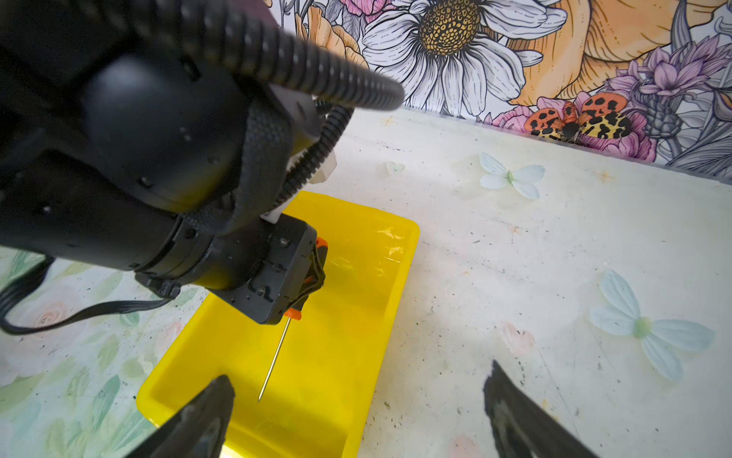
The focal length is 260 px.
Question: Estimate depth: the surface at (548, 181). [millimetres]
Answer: 409 mm

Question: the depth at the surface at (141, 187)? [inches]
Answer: 2.8 in

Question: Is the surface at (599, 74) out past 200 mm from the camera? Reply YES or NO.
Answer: YES

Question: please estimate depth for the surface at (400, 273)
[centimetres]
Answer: 25.3 cm

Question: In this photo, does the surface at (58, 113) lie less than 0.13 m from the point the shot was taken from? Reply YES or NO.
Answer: YES

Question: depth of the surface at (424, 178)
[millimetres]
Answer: 431 mm

